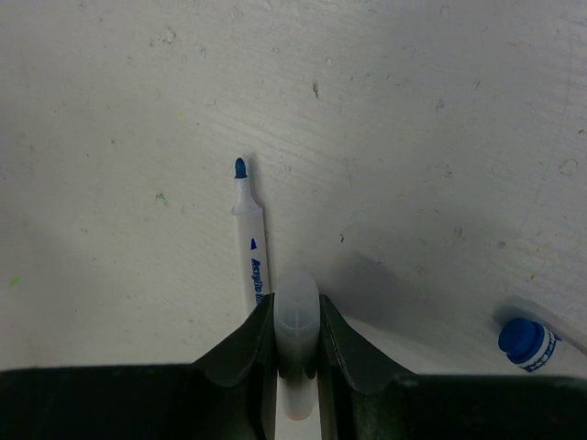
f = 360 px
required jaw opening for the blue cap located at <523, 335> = 14 mm.
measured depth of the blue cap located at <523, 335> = 114 mm.
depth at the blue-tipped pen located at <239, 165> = 136 mm.
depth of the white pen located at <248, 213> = 142 mm.
